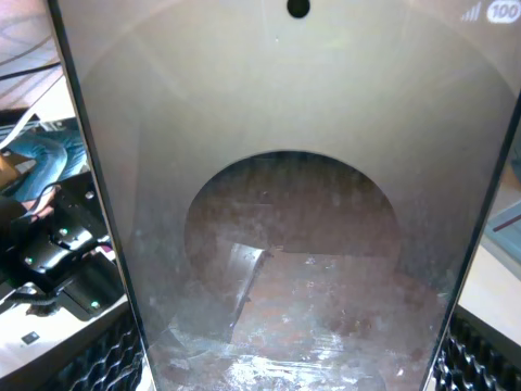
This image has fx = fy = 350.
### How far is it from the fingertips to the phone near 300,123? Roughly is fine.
0.05 m

